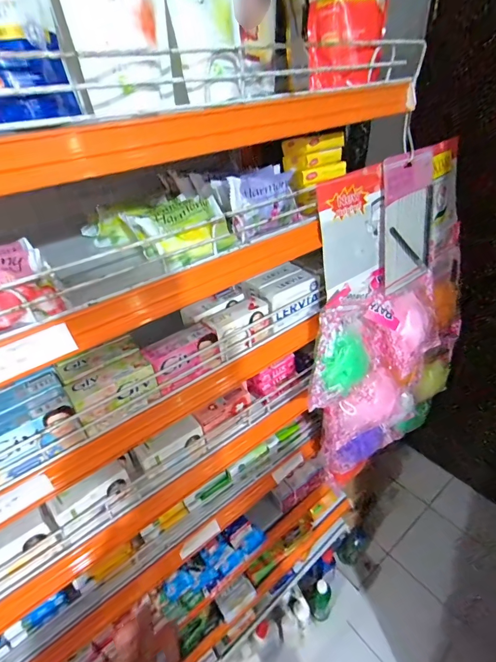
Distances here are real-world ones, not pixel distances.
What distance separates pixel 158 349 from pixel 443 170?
0.550m

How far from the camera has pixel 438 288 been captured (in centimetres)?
71.4

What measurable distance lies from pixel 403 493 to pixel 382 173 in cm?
136.5

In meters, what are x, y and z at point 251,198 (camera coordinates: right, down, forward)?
(0.004, -0.159, 0.437)

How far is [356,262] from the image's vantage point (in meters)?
0.545

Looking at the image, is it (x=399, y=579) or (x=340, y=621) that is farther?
(x=399, y=579)

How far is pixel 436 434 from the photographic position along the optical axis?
1069 mm

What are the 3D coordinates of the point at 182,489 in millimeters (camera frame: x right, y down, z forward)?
(-110, 264, 606)

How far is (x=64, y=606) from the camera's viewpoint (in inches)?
20.47

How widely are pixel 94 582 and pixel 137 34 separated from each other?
66.5 centimetres

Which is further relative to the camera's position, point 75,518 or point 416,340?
point 416,340

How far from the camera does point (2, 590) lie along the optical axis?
0.417m

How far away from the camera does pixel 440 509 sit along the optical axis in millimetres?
1411

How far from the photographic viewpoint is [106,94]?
0.301 metres

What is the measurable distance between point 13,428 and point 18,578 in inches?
8.46

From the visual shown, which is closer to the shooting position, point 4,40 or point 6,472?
point 4,40

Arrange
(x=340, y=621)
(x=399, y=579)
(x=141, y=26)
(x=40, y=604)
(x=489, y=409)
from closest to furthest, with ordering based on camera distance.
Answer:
(x=141, y=26)
(x=40, y=604)
(x=489, y=409)
(x=340, y=621)
(x=399, y=579)

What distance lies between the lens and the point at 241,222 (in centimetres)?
42.2

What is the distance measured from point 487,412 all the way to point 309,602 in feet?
2.641

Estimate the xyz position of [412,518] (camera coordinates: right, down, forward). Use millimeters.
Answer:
(645, 734, 1429)

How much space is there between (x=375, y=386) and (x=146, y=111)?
1.733 ft

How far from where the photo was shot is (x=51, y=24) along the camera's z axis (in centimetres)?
27.0

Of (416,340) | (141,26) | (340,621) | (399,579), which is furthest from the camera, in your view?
(399,579)
